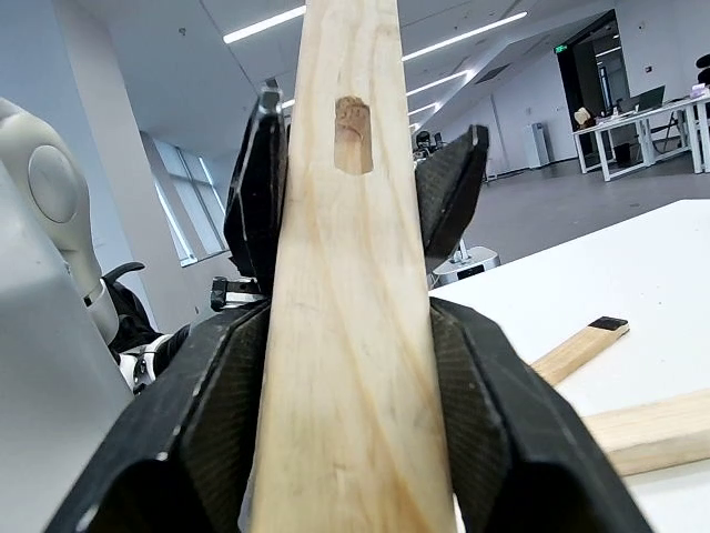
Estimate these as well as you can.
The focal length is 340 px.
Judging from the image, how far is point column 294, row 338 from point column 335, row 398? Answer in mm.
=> 16 millimetres.
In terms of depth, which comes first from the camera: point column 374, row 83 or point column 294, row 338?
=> Point column 294, row 338.
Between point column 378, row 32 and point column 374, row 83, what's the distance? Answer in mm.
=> 25 millimetres.
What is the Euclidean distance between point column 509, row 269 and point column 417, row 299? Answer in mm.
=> 584 millimetres.
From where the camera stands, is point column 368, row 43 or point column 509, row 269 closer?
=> Point column 368, row 43.
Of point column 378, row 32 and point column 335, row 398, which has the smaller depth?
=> Point column 335, row 398.
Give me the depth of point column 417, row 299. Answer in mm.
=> 80 millimetres.
